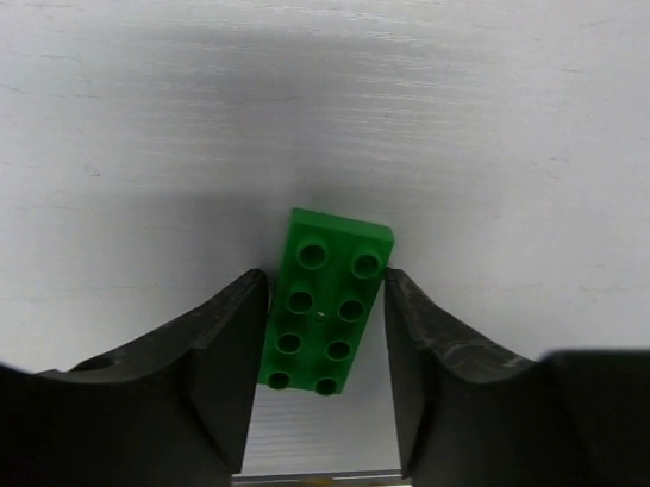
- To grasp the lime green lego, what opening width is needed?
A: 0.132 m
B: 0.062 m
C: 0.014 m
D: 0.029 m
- D: 0.029 m
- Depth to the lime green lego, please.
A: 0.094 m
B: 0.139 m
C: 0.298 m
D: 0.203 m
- B: 0.139 m
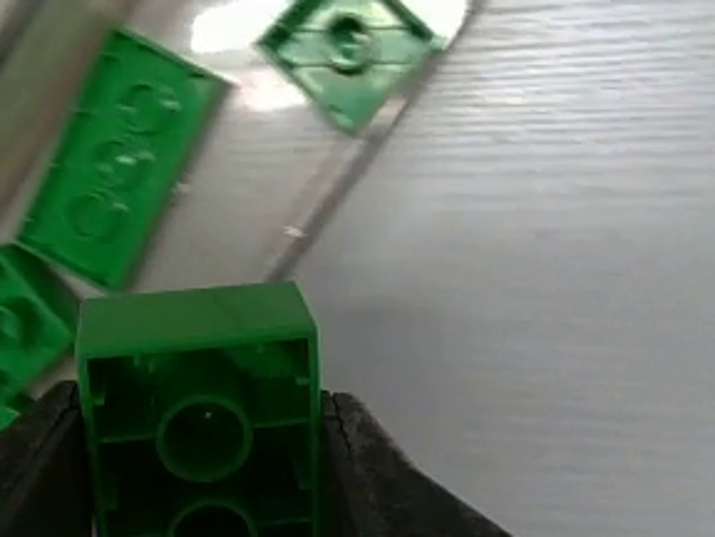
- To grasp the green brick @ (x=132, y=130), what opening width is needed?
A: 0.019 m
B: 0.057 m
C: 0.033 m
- C: 0.033 m
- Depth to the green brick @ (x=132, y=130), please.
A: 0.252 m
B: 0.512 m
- A: 0.252 m
